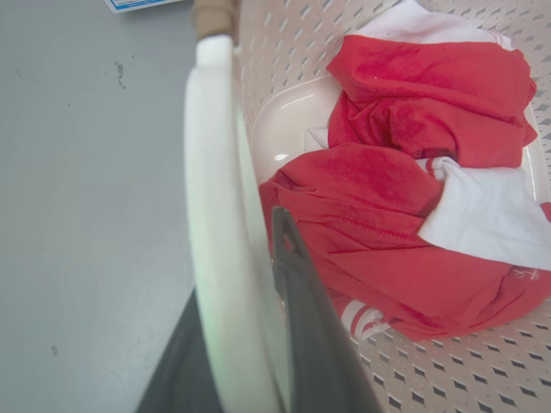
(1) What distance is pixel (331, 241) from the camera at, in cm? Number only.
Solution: 19.5
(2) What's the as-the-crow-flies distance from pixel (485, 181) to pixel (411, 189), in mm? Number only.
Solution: 50
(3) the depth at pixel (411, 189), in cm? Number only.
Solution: 17.9
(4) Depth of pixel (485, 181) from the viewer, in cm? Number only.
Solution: 18.2
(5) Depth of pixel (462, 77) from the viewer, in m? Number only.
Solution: 0.186
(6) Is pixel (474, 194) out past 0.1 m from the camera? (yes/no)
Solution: Yes.
